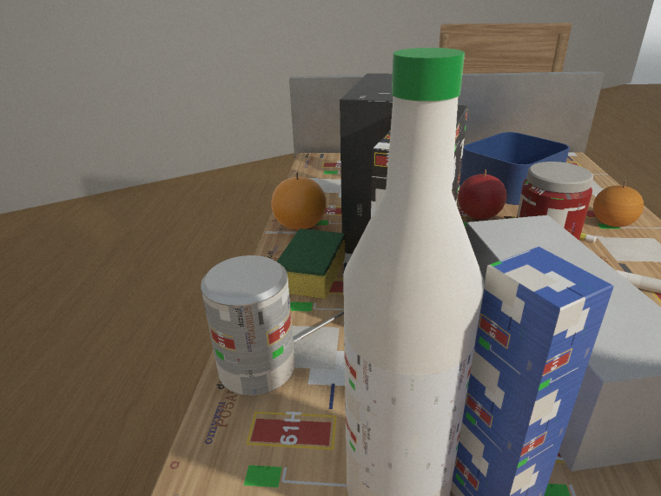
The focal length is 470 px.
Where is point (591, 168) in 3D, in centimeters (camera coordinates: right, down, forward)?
(49.1, -14.9, 88.6)

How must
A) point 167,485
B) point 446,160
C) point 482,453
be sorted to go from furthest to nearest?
point 167,485
point 482,453
point 446,160

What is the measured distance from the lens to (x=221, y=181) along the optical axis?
8.837 ft

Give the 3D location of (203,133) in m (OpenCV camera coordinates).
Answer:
(-0.745, -0.674, 2.745)

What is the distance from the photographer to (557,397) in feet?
0.84

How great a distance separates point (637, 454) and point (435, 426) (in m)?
0.20

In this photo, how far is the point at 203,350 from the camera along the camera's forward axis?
4.843ft

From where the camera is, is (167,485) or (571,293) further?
(167,485)

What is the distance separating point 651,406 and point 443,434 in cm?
16.7

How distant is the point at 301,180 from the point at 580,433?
467 mm

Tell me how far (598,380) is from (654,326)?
0.272 feet

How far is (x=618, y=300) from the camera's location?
1.262ft

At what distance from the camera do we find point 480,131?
97.9cm

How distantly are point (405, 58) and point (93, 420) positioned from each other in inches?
53.56

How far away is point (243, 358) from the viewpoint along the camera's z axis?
401 mm

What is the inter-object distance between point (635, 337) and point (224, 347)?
320 millimetres

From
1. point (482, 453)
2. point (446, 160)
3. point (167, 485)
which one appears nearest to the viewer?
point (446, 160)

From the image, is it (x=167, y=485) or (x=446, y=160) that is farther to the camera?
(x=167, y=485)

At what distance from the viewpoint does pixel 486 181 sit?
0.69 metres

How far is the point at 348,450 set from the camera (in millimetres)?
316

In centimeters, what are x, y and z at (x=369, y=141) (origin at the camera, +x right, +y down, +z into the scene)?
(4.6, -12.7, 55.6)

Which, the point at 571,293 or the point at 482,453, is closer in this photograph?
the point at 571,293

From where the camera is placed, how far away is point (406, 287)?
0.738 feet
